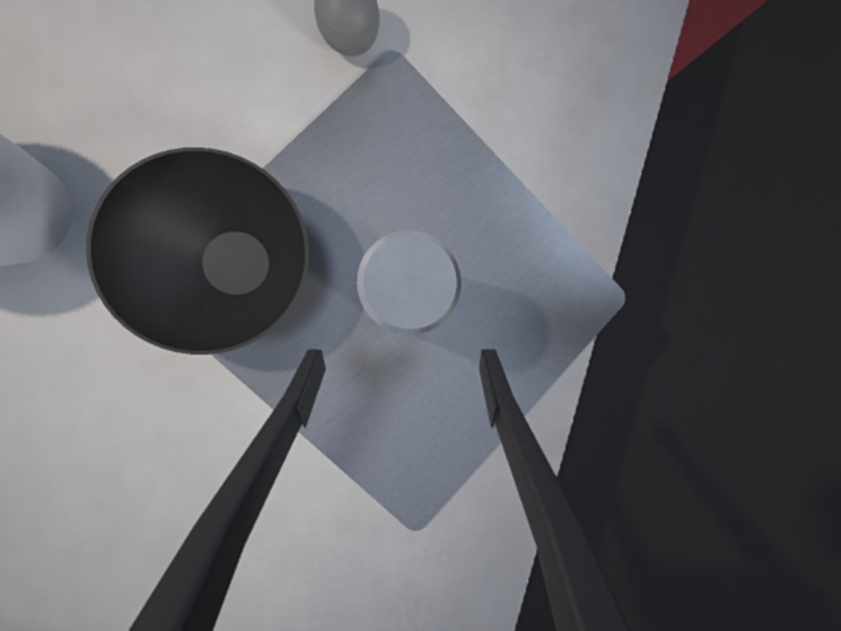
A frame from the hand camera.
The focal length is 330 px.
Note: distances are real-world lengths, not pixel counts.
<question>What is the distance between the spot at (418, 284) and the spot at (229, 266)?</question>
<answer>approx. 203mm</answer>
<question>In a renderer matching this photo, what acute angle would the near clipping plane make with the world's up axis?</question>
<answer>approx. 83°</answer>
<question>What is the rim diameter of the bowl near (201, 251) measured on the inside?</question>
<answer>approx. 149mm</answer>
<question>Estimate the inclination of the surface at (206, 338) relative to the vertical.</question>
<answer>approx. 32°</answer>
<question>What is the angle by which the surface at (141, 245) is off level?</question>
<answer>approx. 51°</answer>
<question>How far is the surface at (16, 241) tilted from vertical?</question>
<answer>approx. 11°</answer>
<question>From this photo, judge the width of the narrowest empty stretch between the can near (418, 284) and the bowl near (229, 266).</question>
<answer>approx. 43mm</answer>
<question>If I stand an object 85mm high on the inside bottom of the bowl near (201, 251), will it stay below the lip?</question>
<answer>nope</answer>
